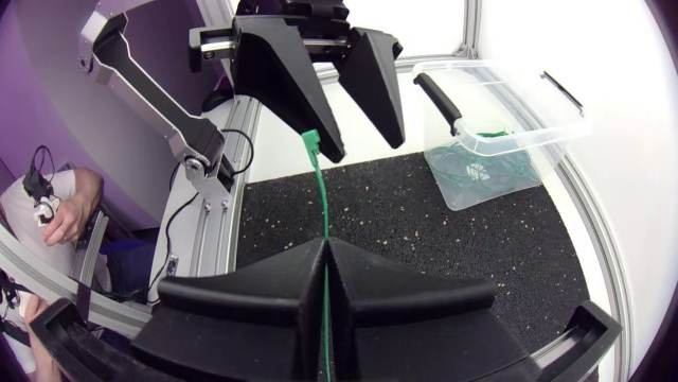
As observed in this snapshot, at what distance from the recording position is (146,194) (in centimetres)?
122.8

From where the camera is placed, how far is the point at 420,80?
287 mm

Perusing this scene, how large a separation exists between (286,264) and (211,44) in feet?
0.409

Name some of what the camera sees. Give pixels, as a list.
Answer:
- tie [313, 142]

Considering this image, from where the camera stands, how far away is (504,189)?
0.324 meters

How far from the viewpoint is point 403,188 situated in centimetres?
39.6

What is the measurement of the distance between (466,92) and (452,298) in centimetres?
41.8

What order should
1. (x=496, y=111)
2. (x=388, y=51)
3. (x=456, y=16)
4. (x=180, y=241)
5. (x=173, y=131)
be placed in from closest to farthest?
1. (x=388, y=51)
2. (x=173, y=131)
3. (x=496, y=111)
4. (x=180, y=241)
5. (x=456, y=16)

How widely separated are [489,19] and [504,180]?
1.788ft

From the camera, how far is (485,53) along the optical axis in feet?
1.851

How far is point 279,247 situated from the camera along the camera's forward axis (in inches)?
14.47

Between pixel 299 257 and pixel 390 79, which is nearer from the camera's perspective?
pixel 299 257

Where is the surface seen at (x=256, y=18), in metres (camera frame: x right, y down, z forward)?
(-0.039, -0.088, 0.106)

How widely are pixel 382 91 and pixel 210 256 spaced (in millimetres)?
360

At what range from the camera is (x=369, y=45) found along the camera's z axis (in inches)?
5.29

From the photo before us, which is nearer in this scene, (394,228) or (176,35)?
(394,228)

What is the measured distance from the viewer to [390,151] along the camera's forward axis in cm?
46.8

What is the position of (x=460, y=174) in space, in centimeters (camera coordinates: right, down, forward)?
(17.7, -0.6, 29.1)
